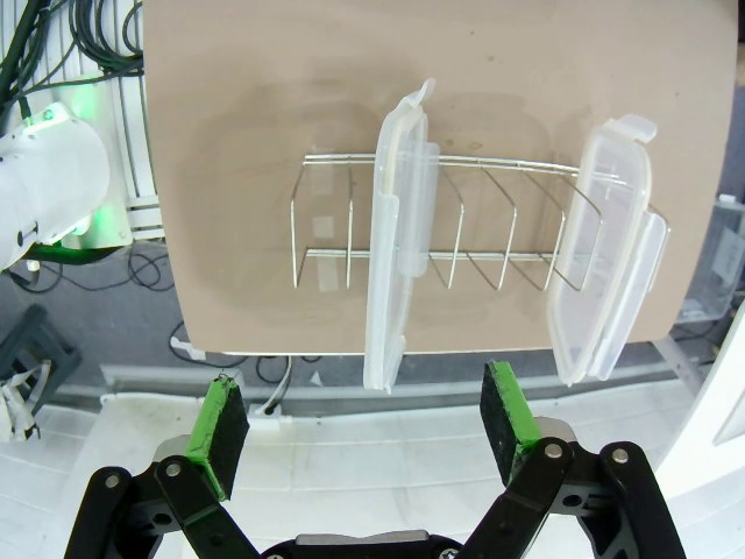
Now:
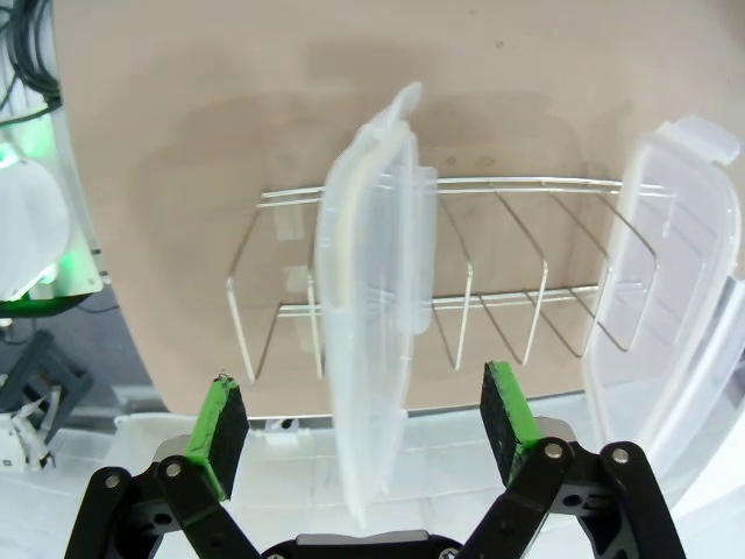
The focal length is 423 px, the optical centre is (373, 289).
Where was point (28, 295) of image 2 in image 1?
[61, 242]
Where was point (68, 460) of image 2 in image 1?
[51, 436]
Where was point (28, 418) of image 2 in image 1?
[18, 388]
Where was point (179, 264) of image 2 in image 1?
[227, 209]
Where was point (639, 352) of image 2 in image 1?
[587, 289]
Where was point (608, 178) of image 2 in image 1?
[570, 165]
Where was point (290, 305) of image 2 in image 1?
[315, 249]
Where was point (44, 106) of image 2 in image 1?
[100, 74]
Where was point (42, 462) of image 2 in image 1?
[27, 433]
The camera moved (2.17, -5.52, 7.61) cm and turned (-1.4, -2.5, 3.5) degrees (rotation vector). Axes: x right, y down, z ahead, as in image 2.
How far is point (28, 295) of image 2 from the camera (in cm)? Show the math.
Same point in image 1: (61, 242)
Lens distortion: too large to triangulate
Estimated depth ≈ 40.7 cm
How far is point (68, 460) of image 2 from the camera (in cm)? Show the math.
Same point in image 1: (51, 436)
Lens distortion: too large to triangulate
Estimated depth ≈ 144.5 cm
